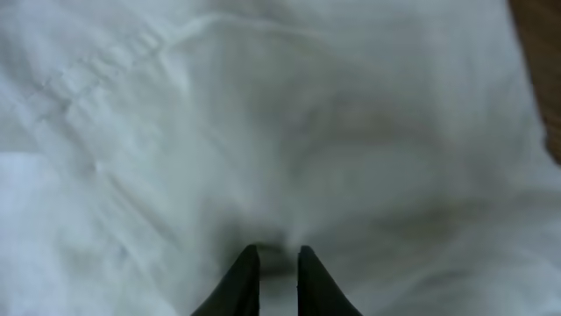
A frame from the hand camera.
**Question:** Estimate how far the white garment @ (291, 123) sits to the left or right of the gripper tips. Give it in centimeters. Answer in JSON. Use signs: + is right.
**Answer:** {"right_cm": 0.5}

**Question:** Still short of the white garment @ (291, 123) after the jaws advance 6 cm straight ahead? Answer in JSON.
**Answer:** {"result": false}

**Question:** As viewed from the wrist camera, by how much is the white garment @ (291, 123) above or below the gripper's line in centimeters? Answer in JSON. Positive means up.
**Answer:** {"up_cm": 3.5}

